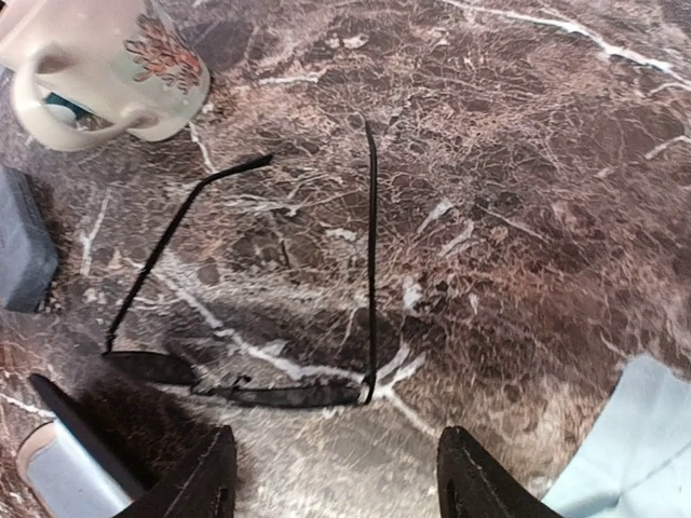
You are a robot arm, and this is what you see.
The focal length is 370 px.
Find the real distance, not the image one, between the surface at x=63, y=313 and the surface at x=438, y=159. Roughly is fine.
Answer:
~29cm
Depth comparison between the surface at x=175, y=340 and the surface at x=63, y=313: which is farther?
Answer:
The surface at x=63, y=313
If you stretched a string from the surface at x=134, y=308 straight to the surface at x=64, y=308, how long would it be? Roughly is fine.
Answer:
~9cm
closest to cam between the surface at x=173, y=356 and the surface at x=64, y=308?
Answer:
The surface at x=173, y=356
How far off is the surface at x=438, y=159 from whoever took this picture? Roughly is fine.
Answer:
~18cm
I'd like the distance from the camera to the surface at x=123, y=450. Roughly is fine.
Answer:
~20cm
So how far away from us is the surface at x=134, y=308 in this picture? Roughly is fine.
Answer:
~22cm
